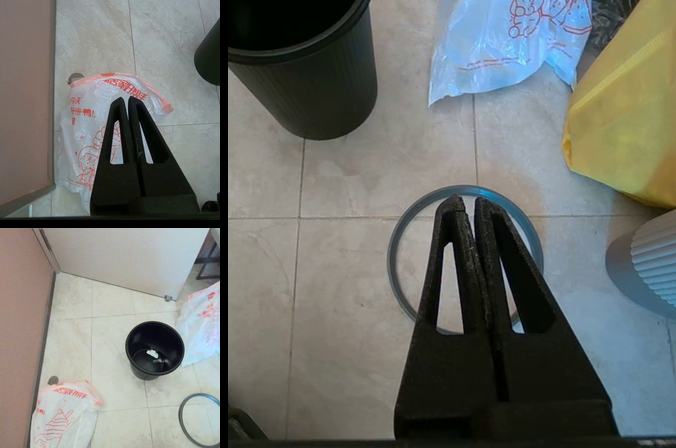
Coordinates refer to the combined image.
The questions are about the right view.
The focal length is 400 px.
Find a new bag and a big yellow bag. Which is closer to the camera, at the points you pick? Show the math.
New bag: pixel (501, 43), depth ≈ 66.7 cm
Big yellow bag: pixel (638, 124), depth ≈ 54.8 cm
Depths: 54.8 < 66.7
Answer: big yellow bag
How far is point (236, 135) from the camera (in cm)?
70.7
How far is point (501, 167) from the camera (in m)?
0.706
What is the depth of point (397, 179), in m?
0.696
